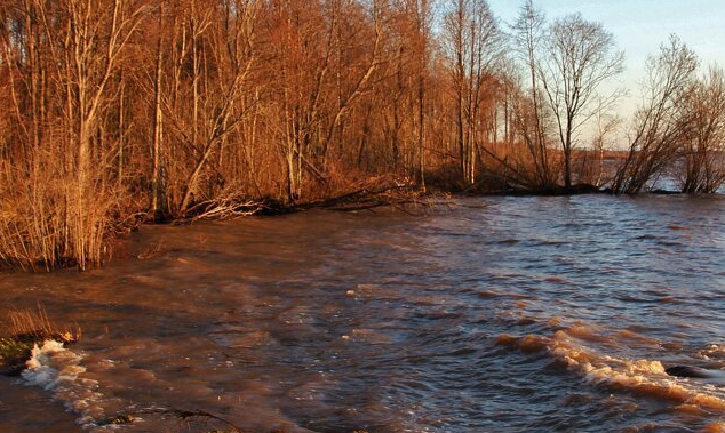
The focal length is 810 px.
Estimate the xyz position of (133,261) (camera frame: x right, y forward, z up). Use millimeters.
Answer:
(-5277, 18890, -1008)

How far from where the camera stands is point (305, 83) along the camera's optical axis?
3454cm

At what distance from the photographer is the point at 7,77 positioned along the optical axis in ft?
76.2

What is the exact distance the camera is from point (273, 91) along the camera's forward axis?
31.7 meters

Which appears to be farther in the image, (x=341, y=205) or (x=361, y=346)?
(x=341, y=205)

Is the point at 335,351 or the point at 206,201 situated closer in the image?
the point at 335,351

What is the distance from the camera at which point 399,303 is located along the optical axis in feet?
47.2

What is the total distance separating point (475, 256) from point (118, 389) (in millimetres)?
13427

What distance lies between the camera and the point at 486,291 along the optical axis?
612 inches

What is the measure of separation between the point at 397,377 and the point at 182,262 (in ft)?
33.7

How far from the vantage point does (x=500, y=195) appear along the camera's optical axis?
148ft

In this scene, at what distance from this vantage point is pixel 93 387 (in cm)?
863

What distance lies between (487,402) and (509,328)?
138 inches

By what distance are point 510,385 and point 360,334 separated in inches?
124

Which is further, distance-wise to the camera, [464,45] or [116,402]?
[464,45]

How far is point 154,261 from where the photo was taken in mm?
19004

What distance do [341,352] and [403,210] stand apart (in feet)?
74.8

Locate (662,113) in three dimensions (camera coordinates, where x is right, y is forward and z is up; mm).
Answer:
(15395, 40918, 5290)

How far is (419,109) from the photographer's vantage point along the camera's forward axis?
151ft

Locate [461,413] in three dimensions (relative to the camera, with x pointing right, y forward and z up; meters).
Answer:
(1.01, 8.35, -1.99)

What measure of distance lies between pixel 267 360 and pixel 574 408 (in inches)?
155

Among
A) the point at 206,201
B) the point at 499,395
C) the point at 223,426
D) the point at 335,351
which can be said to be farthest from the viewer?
the point at 206,201

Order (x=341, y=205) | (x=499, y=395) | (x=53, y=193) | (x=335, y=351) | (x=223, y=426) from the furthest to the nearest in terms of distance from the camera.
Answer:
(x=341, y=205)
(x=53, y=193)
(x=335, y=351)
(x=499, y=395)
(x=223, y=426)
